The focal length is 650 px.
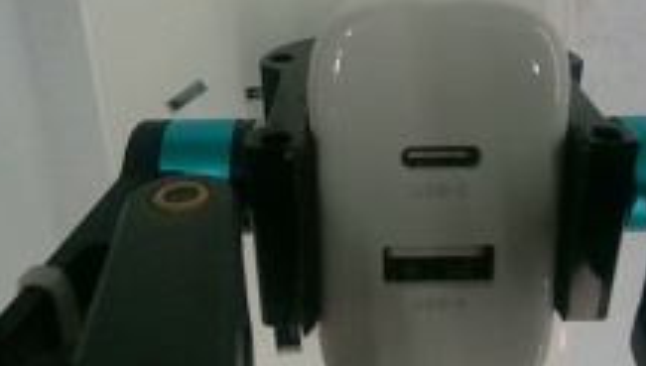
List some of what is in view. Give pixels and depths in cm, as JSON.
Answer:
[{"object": "white USB charger", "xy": [439, 212], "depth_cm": 8.4}]

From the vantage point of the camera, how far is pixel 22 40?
14.3cm

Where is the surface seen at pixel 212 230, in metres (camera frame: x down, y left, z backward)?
(0.005, 0.011, -0.069)

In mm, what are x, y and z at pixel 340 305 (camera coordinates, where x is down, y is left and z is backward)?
(17, -3, -91)

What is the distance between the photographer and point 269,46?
113mm

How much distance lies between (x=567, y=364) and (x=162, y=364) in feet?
0.468

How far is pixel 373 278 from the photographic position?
88mm

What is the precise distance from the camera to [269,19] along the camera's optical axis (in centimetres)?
11.1

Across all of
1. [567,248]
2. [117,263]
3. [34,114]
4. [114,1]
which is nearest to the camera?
[117,263]

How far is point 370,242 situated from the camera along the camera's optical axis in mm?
86

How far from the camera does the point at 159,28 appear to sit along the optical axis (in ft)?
0.369

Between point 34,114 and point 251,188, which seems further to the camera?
point 34,114

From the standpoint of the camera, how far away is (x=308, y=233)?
0.282 ft

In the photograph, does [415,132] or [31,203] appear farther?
[31,203]

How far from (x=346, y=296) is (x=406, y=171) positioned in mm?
20

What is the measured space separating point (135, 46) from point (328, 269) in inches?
2.15

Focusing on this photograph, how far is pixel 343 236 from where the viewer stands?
0.284ft
